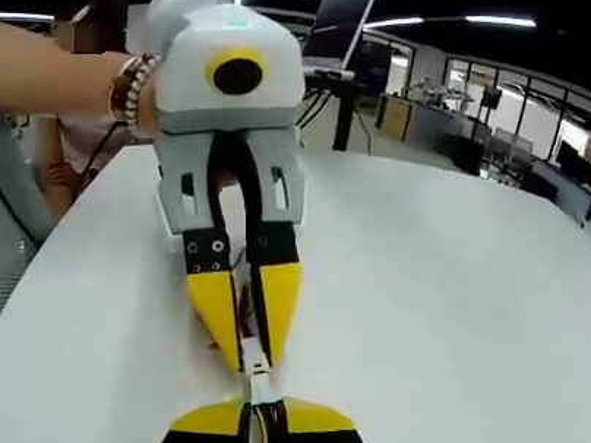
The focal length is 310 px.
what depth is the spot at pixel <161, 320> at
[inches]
Approximately 6.8 inches

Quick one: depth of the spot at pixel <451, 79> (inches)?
Approximately 218.1 inches

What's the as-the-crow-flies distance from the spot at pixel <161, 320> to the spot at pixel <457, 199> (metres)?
Approximately 0.489 metres

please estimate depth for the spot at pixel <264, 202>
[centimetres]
Approximately 16.4 centimetres

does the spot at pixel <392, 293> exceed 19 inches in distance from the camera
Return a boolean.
False

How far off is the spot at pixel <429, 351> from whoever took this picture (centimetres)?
Approximately 18.5 centimetres

